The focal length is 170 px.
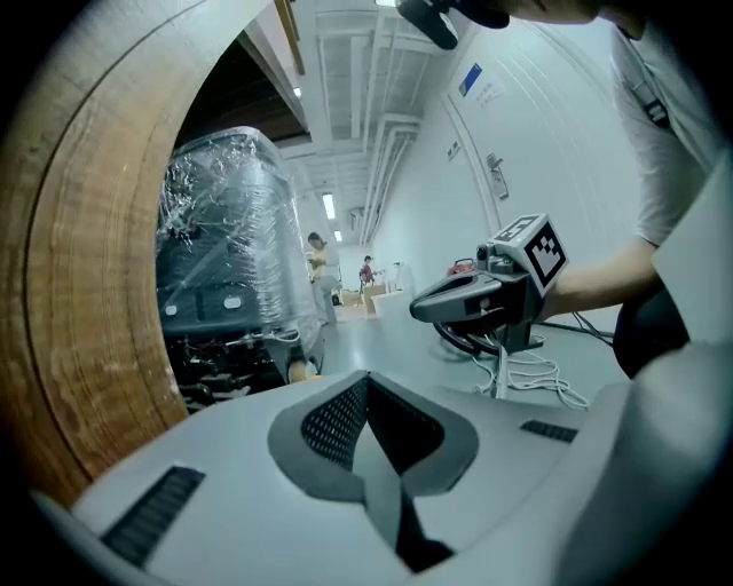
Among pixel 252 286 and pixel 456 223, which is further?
pixel 456 223

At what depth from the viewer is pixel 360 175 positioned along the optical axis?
302.3 cm

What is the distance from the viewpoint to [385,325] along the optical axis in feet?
5.490

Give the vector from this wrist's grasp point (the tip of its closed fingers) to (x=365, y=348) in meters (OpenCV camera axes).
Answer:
(-0.001, 0.333, 0.986)

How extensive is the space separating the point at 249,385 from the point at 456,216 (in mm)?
1888

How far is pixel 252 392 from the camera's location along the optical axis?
48.6 centimetres

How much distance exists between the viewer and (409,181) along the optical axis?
2.272m

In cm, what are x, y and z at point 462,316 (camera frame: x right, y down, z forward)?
(10.0, 2.8, 16.3)

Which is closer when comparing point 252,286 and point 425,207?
point 252,286

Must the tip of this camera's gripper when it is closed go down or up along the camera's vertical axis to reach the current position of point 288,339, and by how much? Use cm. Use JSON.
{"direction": "down", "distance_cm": 11.4}

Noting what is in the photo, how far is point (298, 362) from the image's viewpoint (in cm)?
60.9

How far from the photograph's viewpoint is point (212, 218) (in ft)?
1.334

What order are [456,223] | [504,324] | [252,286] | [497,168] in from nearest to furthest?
1. [504,324]
2. [252,286]
3. [497,168]
4. [456,223]

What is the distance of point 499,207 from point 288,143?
2539 millimetres

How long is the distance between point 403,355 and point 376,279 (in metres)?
3.824

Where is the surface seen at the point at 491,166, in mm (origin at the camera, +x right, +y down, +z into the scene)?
(860, -836, 863)

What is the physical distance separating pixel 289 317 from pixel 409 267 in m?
2.740

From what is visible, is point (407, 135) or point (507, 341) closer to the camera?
point (507, 341)

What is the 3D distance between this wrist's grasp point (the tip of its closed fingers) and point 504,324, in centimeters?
16.3

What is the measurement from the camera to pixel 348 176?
9.912ft

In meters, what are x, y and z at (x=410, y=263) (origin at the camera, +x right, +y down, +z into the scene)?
(0.797, -0.453, 2.940)

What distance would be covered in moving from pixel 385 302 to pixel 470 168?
237.7 centimetres

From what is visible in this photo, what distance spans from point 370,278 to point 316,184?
256.3 cm

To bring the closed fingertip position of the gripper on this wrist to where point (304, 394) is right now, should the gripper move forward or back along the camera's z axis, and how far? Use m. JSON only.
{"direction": "back", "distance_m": 0.037}

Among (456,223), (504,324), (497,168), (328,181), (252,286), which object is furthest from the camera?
(328,181)

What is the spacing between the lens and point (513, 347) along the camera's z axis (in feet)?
0.565

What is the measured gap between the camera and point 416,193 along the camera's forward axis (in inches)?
85.28
